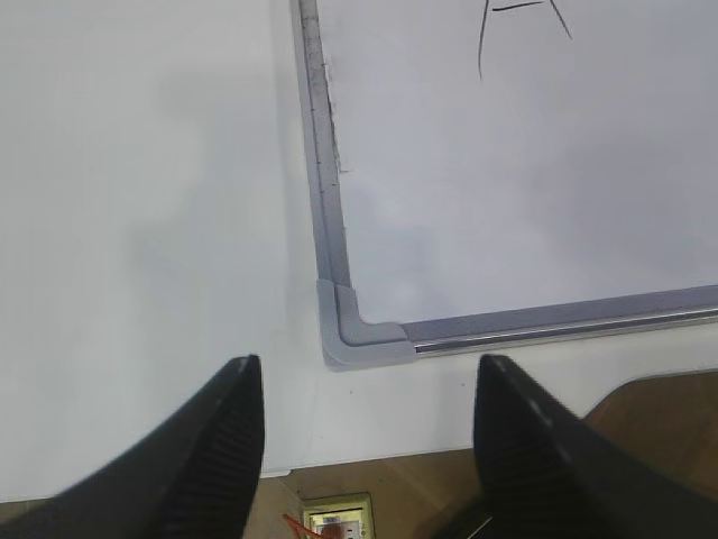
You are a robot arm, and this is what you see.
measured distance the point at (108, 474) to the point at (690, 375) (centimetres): 30
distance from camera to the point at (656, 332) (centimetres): 29
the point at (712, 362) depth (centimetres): 29
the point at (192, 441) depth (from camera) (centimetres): 7
